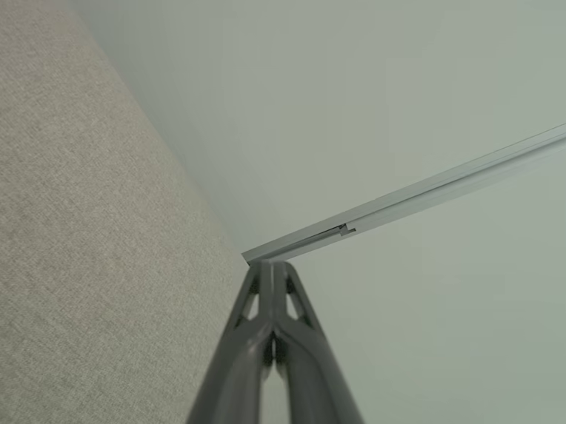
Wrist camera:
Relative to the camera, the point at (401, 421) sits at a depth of 1.141 m.
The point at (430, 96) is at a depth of 0.684 m.
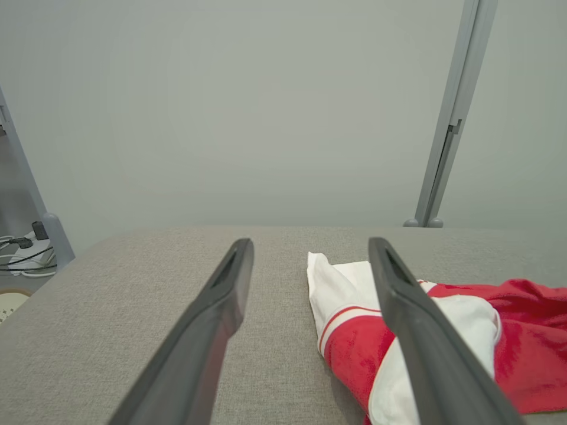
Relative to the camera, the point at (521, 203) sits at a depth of 0.722 m.
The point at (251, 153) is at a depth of 0.711 m.
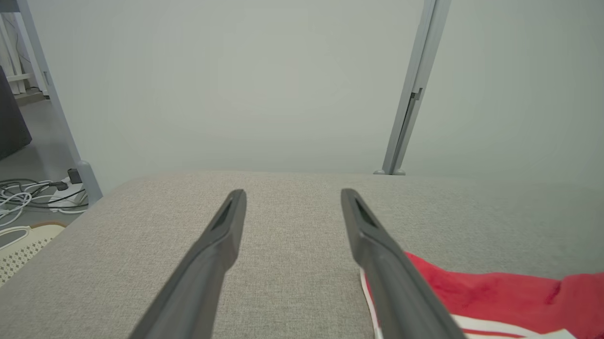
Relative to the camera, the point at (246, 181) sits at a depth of 0.431 m.
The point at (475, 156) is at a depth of 0.800 m.
